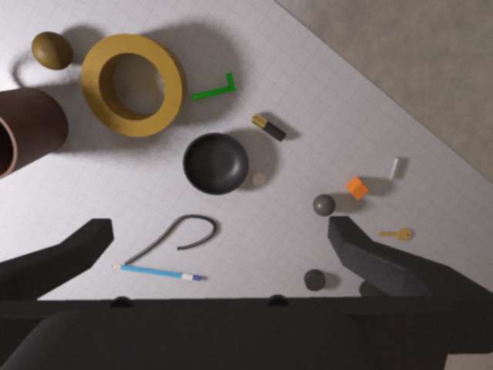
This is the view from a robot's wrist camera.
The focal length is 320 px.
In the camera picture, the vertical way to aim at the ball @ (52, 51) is up.
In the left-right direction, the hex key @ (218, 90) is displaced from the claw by 0.9 inches left.
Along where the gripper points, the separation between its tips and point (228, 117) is 12.7 inches.
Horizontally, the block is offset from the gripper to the right.
